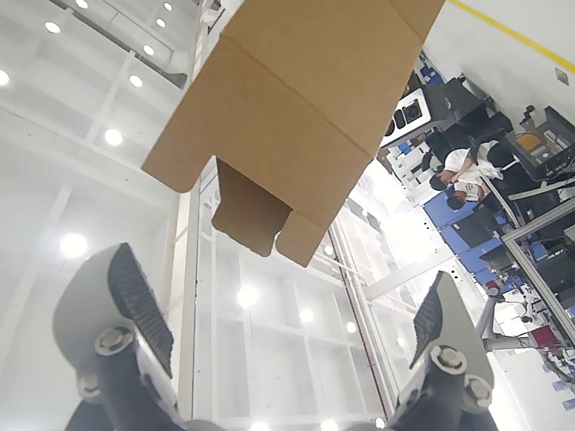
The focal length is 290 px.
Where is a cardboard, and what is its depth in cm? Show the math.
Pixel: (295, 95)
Edges: (231, 17), (392, 111)
Apparent size = sqrt((392 - 231)**2 + (111 - 17)**2) = 186 px
True size ~ 7.9 cm
Depth = focal length * true size / apparent size = 290 * 7.9 / 186 = 12.3 cm
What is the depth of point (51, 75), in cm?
630.3
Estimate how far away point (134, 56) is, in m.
8.162
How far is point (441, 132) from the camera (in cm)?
396.1
